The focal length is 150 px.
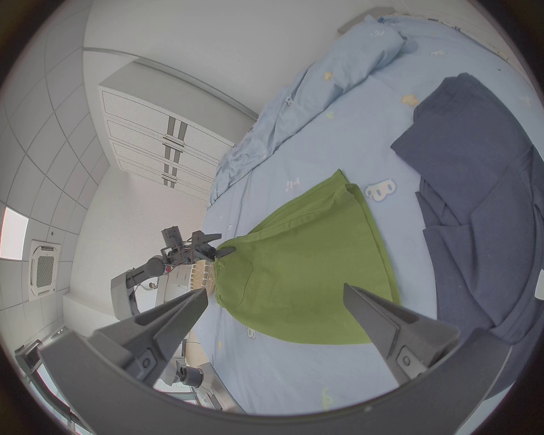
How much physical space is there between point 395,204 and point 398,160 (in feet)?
0.251

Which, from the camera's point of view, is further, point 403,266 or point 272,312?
point 272,312

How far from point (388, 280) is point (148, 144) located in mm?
2097

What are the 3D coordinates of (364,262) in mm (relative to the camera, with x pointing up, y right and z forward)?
(-64, 131, 183)

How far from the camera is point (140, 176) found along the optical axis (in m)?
1.881

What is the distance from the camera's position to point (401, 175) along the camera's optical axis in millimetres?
174

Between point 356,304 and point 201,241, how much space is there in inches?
15.46

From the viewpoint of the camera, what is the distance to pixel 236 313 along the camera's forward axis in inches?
12.38

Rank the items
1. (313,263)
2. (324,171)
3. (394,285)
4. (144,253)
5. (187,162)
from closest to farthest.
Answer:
1. (394,285)
2. (313,263)
3. (324,171)
4. (187,162)
5. (144,253)

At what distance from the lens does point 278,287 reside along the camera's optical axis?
28.8cm

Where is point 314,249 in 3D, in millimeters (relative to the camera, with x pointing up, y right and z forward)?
(-56, 77, 258)

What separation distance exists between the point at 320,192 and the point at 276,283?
0.692 ft

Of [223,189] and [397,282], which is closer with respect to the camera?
[397,282]

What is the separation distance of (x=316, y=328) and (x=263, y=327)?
111mm

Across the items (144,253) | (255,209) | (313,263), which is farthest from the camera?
(144,253)

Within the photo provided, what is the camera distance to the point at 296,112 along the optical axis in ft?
1.430

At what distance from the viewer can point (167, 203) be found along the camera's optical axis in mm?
2460

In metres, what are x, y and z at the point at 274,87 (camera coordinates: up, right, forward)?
(1.245, 0.029, 1.109)

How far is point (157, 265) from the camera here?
382mm

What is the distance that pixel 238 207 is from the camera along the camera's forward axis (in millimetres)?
649

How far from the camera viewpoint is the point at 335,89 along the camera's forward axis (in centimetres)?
32.4
